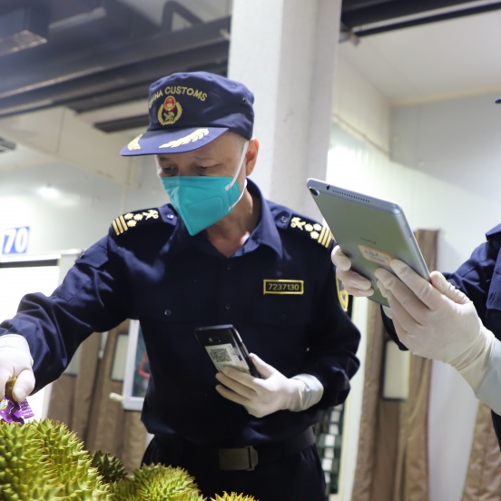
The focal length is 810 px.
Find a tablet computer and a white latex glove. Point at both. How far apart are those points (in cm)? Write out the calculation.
Tablet computer: at (368, 230), depth ≈ 91.6 cm
White latex glove: at (461, 340), depth ≈ 96.6 cm
Gap in the image plane ≈ 16.8 cm
Depth gap = 96.6 − 91.6 = 5.0 cm
Straight-line distance = √(gap in the image plane² + depth gap²) = √(16.8² + 5.0²) = 17.5 cm
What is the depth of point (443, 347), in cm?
97.6
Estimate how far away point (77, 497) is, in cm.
73.1
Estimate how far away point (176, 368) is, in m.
1.349
